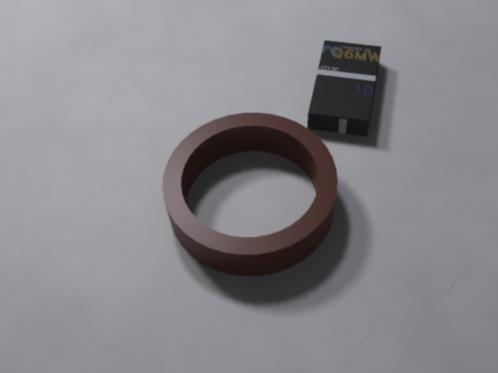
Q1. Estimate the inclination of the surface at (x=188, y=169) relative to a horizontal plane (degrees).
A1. approx. 90 deg

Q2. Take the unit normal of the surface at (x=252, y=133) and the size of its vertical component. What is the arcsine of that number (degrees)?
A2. approx. 0 deg

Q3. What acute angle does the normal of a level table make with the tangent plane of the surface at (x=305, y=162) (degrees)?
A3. approx. 0 deg

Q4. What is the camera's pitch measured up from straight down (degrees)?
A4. approx. 35 deg

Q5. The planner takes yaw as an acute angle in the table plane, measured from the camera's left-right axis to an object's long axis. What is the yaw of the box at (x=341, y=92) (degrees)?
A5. approx. 77 deg

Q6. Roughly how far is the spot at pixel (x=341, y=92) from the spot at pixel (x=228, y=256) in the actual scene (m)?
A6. approx. 0.14 m

